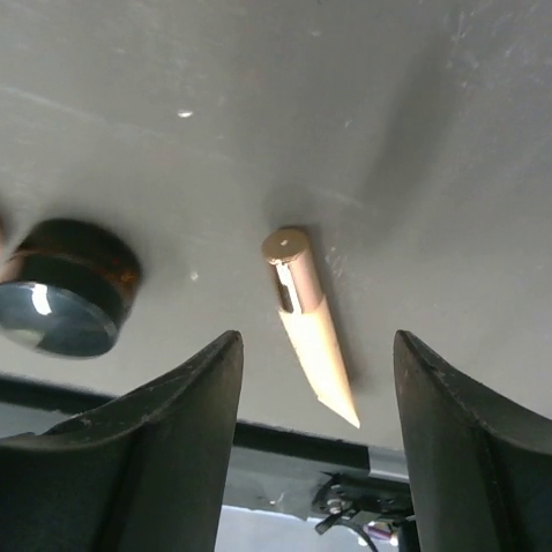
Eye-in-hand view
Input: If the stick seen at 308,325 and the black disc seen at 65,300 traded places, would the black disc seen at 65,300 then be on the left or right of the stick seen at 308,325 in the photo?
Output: right
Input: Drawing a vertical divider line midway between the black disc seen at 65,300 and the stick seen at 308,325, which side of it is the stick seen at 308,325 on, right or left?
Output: right
